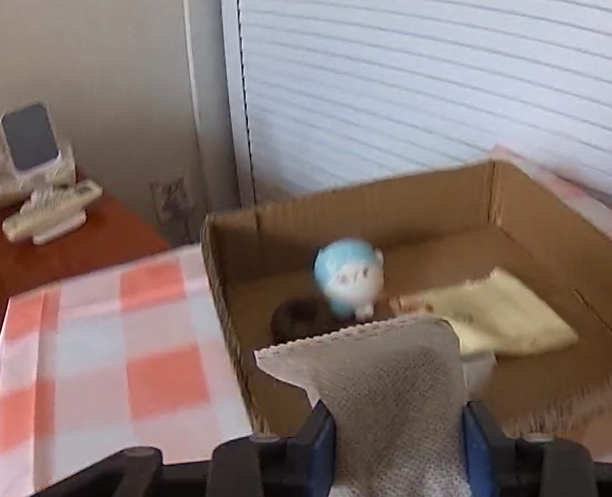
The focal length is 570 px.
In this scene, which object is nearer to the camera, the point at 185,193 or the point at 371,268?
the point at 371,268

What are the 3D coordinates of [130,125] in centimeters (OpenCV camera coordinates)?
(-31.7, -21.7, 97.5)

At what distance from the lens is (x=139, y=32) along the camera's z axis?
2.986 ft

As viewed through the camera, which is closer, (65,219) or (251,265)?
(251,265)

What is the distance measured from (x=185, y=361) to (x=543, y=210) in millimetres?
288

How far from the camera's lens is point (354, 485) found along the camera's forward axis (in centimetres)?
12.8

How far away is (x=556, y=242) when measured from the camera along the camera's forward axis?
0.403m

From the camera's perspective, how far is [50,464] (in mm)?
318

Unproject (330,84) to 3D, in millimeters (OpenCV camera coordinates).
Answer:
(32, -244, 831)

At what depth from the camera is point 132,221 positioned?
2.213 feet

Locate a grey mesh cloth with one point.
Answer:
(400, 437)

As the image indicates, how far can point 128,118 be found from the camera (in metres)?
0.967

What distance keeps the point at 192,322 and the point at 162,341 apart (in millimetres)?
28

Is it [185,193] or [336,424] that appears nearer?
[336,424]

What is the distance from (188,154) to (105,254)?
49.6 cm

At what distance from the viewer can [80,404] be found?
1.186ft

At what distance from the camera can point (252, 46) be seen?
3.092 feet

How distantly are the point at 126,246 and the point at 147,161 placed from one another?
0.438 meters
